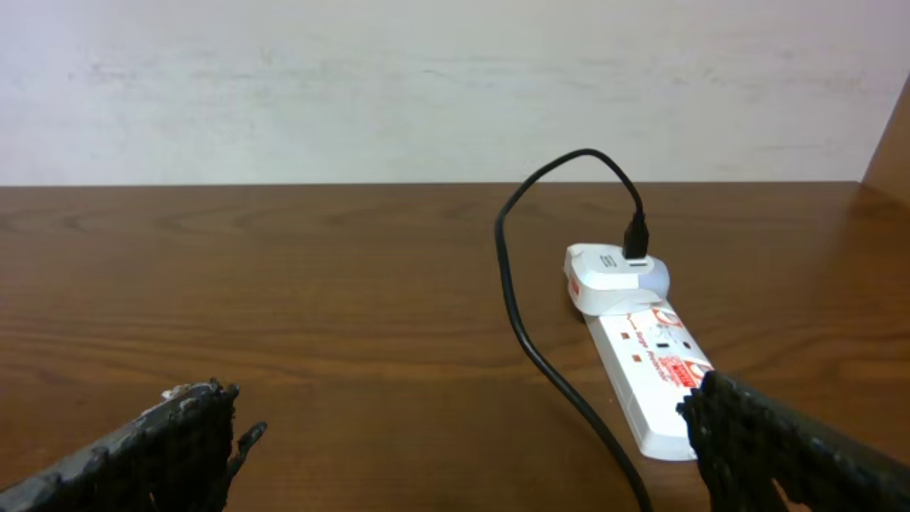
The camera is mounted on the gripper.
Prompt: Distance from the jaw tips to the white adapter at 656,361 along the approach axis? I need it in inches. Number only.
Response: 7

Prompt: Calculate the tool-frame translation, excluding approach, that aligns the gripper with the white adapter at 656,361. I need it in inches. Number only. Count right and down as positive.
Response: 5, 5

